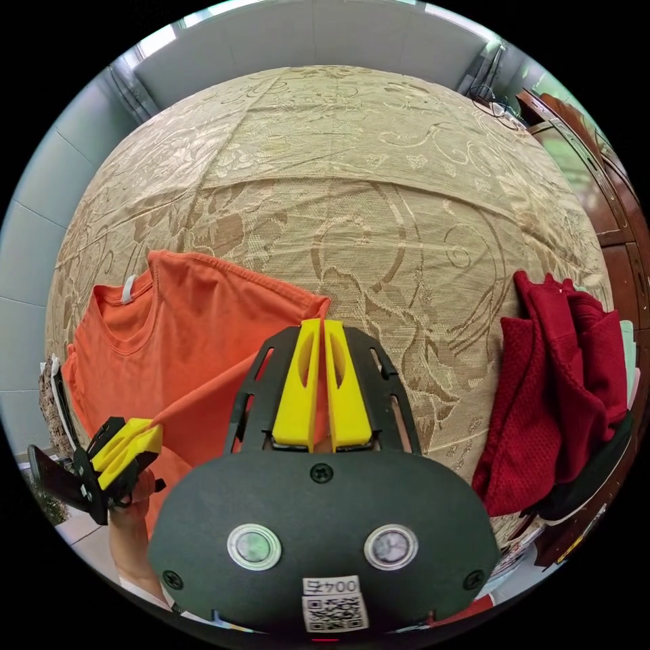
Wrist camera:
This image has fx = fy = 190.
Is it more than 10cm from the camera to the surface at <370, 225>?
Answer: Yes
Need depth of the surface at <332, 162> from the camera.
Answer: 23.5cm
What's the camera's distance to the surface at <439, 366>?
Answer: 23.4cm
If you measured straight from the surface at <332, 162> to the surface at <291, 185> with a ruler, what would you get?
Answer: 8.3cm
